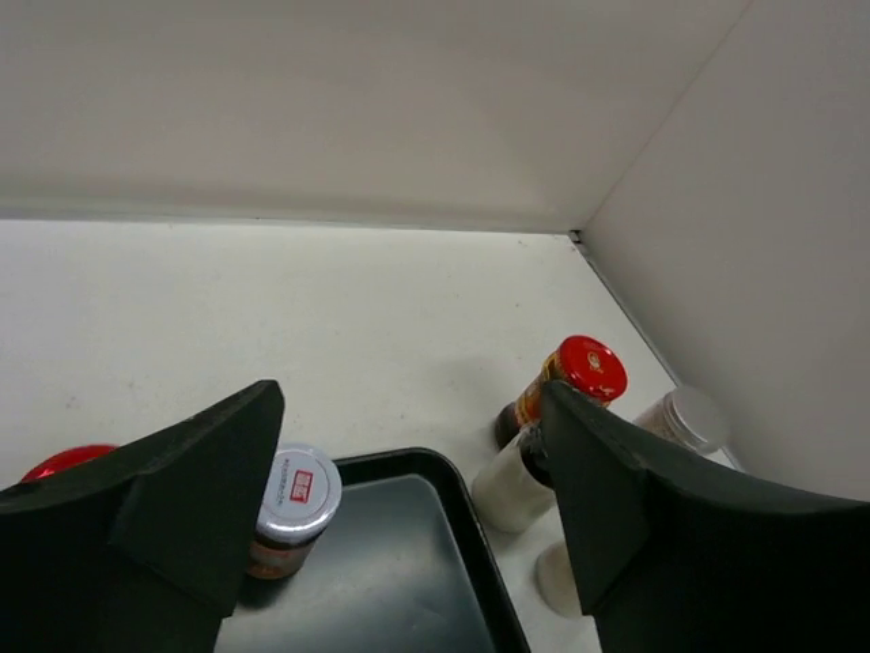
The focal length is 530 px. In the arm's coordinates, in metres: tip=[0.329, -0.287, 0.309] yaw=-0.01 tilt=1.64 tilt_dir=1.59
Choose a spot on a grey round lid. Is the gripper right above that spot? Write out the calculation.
Grey round lid: at (303, 486)
Where the gripper would land: (251, 648)
Offset right in the picture: about 0.003 m
Offset up in the picture: about 0.070 m
Picture right, in the arm's axes = (cos(yaw), sin(yaw)) = (cos(-0.01), sin(-0.01)) = (1.000, -0.010)
Picture up, in the arm's axes = (-sin(yaw), cos(yaw)) = (0.010, 1.000)
Move = offset right * picture right + offset up * picture up = 0.003 * (1.000, -0.010) + 0.070 * (0.010, 1.000) = (0.004, 0.070) m
Goal = tip + move = (0.329, -0.287) + (0.004, 0.070) = (0.333, -0.217) m
Distance to move = sqrt(0.004^2 + 0.070^2) = 0.070 m
Lined up (within 0.02 m)? 0.070 >= 0.02, so no
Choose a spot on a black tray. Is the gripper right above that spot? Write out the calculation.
Black tray: at (400, 577)
Where the gripper would land: (251, 648)
Offset right in the picture: about 0.101 m
Offset up in the picture: about 0.058 m
Picture right, in the arm's axes = (cos(yaw), sin(yaw)) = (cos(-0.01), sin(-0.01)) = (1.000, -0.010)
Picture up, in the arm's axes = (-sin(yaw), cos(yaw)) = (0.010, 1.000)
Move = offset right * picture right + offset up * picture up = 0.101 * (1.000, -0.010) + 0.058 * (0.010, 1.000) = (0.102, 0.057) m
Goal = tip + move = (0.329, -0.287) + (0.102, 0.057) = (0.431, -0.230) m
Distance to move = sqrt(0.102^2 + 0.057^2) = 0.117 m
Lined up (within 0.02 m)? 0.117 >= 0.02, so no
